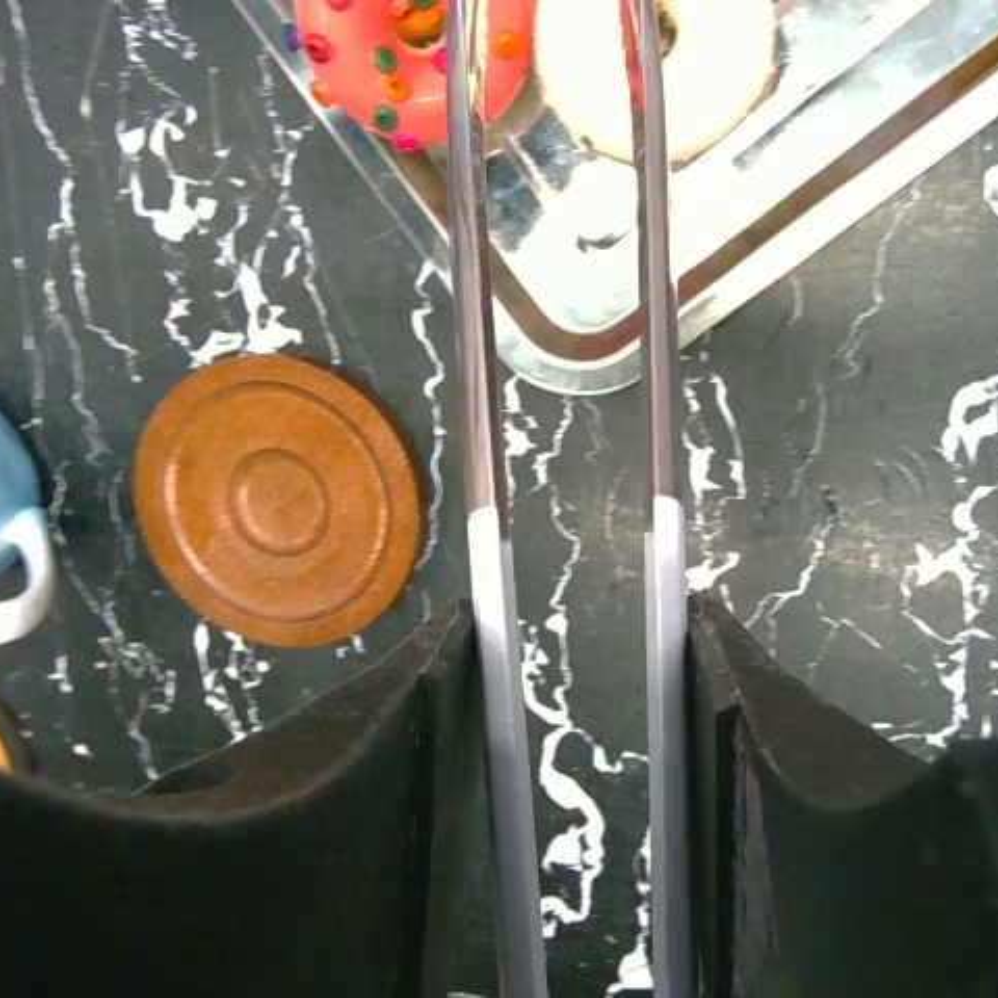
you're the gripper. is the white donut at <589, 67> less than 39 centimetres from your fingertips?
yes
Distance the end effector must still advance to draw even with the square silver metal tray at <903, 71>? No need to be exact. Write numbers in words.
twenty centimetres
Sideways, where's the square silver metal tray at <903, 71> compared to the fingertips? No need to be exact. Write numbers in words.
right nine centimetres
